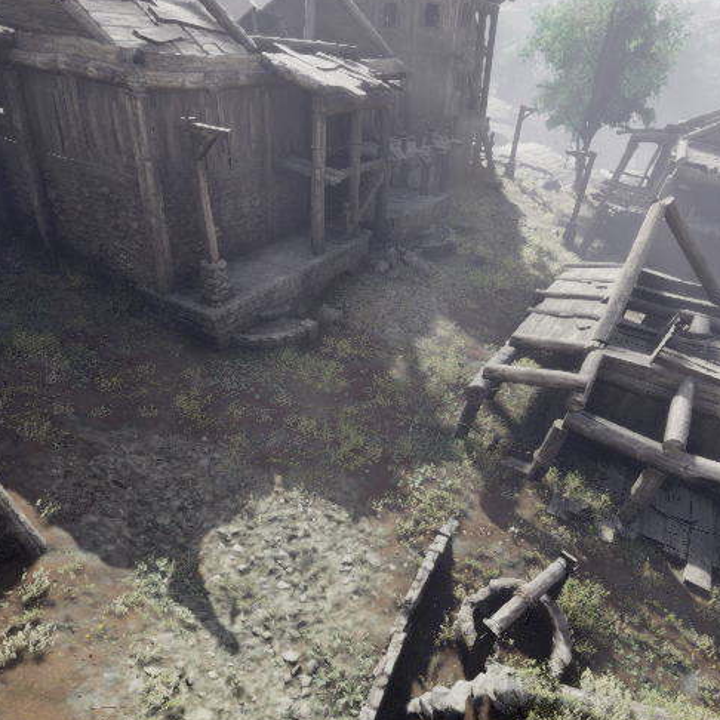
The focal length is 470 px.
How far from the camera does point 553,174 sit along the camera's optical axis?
42.9 meters

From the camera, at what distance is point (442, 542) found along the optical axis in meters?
9.53

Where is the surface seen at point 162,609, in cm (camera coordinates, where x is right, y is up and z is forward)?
(-332, -420, 774)

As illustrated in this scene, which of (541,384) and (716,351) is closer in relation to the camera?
(541,384)

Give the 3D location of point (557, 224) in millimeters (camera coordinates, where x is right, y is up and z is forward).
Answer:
(12345, 8341, 29987)

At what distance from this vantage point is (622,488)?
12279 millimetres

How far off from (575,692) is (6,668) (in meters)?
7.10

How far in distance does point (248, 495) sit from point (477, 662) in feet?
18.8

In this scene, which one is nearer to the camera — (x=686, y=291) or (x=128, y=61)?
(x=128, y=61)

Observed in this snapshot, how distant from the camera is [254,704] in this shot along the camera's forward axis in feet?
22.7

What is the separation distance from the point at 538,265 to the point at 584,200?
15601 millimetres

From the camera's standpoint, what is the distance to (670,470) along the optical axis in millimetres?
10277

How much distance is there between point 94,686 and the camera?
5997 mm

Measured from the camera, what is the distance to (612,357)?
1235cm

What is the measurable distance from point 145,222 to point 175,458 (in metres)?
6.91

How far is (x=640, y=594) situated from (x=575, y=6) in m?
34.7

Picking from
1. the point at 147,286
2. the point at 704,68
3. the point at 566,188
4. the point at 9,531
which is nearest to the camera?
the point at 9,531

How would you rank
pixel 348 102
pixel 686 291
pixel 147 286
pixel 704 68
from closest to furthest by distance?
pixel 147 286 < pixel 348 102 < pixel 686 291 < pixel 704 68

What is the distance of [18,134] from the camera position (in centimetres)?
1470

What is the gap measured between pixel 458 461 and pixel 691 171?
67.7ft

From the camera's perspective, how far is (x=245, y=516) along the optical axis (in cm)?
1018

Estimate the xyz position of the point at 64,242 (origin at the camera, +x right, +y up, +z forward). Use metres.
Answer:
(-9.77, 3.83, 16.24)
